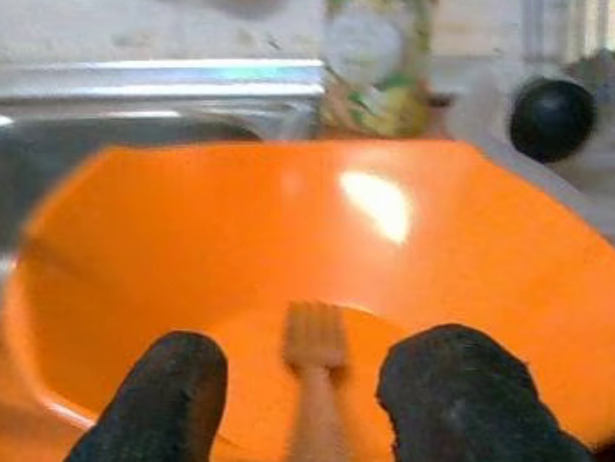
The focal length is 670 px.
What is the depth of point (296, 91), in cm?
58.1
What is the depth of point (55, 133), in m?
0.589
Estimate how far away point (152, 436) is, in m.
0.072
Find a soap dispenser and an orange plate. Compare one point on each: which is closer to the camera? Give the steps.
Soap dispenser: pixel (380, 5), depth ≈ 45.2 cm
Orange plate: pixel (416, 235), depth ≈ 26.4 cm
Depths: 26.4 < 45.2
Answer: orange plate
